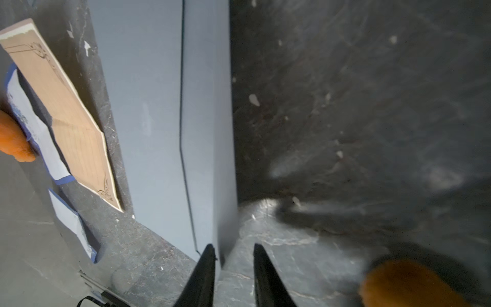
the blurry orange blob located at x=409, y=284 distance (gripper tips) - 75 mm.
